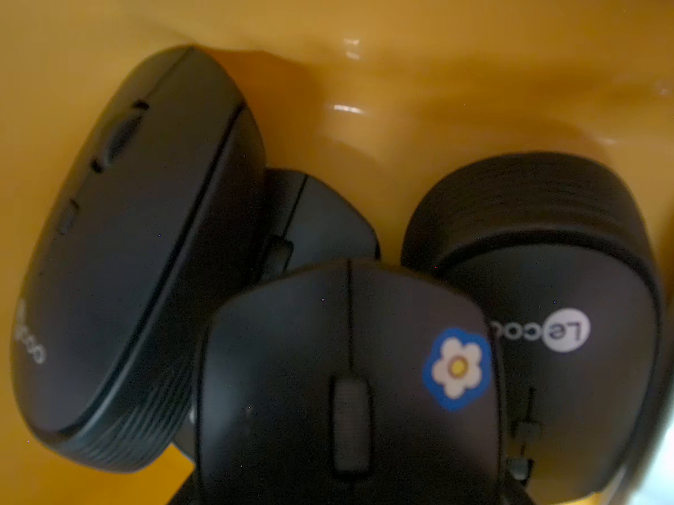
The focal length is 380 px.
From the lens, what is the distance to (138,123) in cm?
9.0

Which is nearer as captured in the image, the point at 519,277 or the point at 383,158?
the point at 519,277

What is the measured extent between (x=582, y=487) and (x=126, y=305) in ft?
0.40

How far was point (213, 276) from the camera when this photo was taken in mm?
93

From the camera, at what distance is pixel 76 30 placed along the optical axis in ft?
0.28

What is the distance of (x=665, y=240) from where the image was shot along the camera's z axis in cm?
9.3

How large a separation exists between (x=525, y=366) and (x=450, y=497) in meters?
0.03

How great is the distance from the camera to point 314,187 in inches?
3.93

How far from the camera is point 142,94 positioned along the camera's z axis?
0.09 meters

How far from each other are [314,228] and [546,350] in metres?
0.06

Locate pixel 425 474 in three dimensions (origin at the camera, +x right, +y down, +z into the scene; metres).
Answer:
(0.016, 0.037, 0.066)

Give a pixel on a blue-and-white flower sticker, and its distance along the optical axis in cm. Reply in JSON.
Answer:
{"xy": [458, 369], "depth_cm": 6.8}

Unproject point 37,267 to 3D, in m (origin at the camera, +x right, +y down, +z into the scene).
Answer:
(-0.070, 0.004, 0.094)

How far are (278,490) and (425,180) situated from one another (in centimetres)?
7.8

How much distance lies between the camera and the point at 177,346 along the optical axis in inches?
3.63

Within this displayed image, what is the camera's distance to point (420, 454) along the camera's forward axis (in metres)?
0.07
